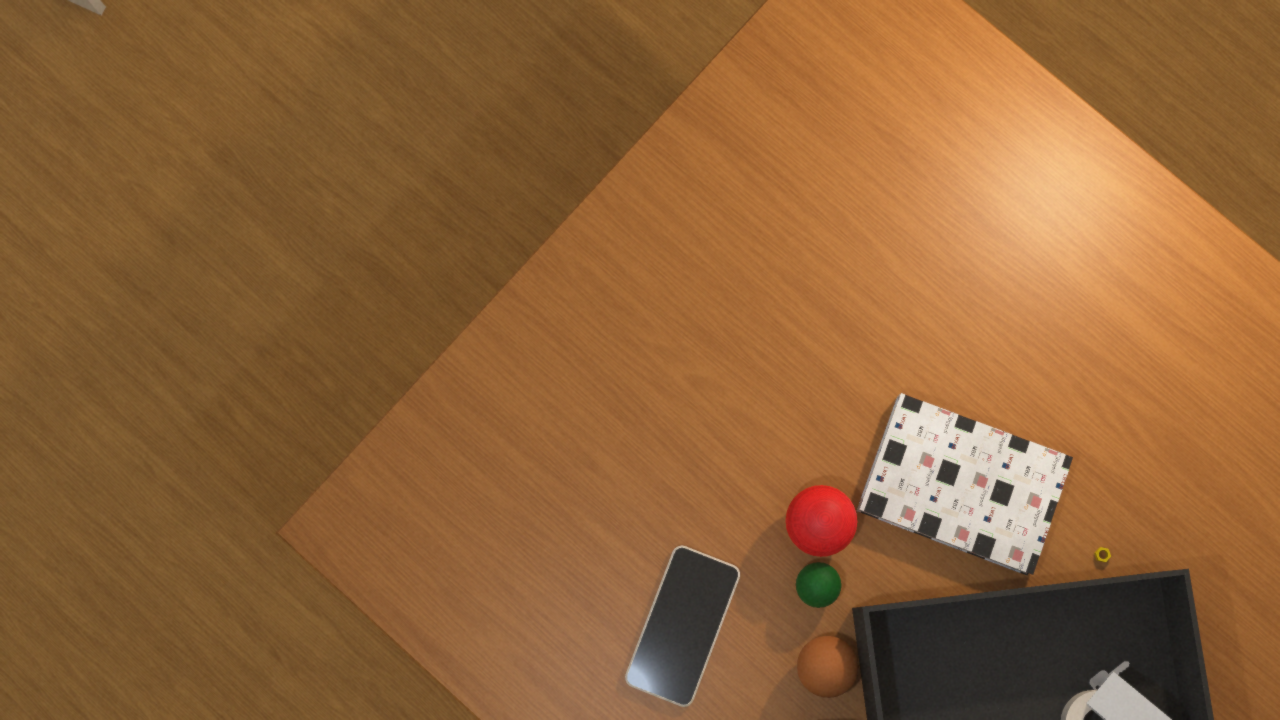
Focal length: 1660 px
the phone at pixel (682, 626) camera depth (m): 1.6
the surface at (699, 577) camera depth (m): 1.6
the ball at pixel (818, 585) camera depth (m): 1.5
